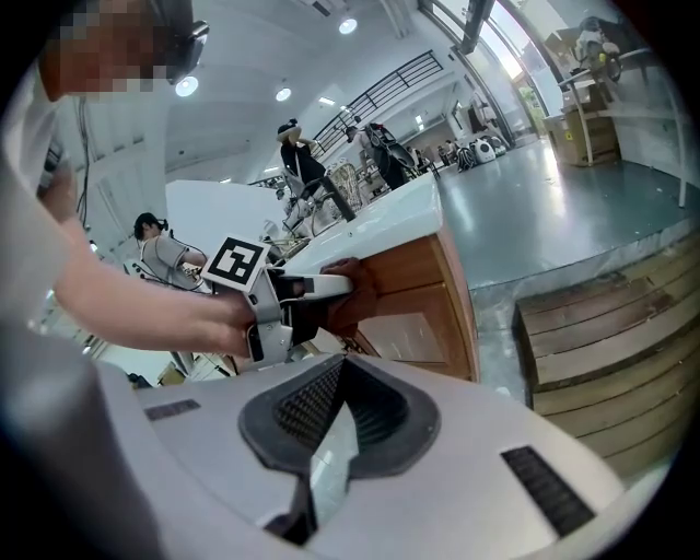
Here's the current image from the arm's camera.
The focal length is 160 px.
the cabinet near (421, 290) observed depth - 0.7 feet
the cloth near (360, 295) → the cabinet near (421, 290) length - 0.3 feet
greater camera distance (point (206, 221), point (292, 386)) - point (206, 221)
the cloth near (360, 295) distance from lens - 0.8 feet
